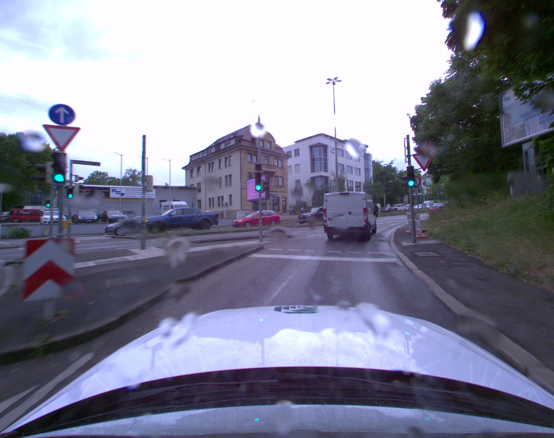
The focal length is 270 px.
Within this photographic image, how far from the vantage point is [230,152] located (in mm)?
43999

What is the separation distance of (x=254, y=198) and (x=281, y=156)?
16335 millimetres

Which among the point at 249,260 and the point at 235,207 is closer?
the point at 249,260

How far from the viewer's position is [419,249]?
8543 millimetres

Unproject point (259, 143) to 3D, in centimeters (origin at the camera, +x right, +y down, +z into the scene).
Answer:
(-81, -339, 1204)

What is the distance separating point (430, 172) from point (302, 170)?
36.9 meters

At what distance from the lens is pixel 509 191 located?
12766 mm

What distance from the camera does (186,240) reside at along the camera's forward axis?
13.1m

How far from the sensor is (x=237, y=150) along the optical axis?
140 feet

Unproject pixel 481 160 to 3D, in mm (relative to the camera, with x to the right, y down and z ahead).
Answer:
(14163, -4028, 17553)

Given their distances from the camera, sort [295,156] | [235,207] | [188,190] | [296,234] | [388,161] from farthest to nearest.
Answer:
[388,161]
[295,156]
[188,190]
[235,207]
[296,234]

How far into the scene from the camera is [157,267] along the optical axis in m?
6.59

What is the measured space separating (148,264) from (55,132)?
4.44m

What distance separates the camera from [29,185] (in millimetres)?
58531

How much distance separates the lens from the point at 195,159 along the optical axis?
5368 centimetres

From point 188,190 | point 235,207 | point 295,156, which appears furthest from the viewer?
point 295,156

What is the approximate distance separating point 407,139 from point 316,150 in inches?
1863

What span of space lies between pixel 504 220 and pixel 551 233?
3.62 meters

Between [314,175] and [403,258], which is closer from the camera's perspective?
[403,258]

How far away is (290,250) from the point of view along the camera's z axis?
917 cm

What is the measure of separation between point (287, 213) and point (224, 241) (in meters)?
35.9

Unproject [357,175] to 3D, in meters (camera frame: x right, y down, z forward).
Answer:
(19.49, -10.37, 63.29)

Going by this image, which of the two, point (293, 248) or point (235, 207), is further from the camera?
point (235, 207)
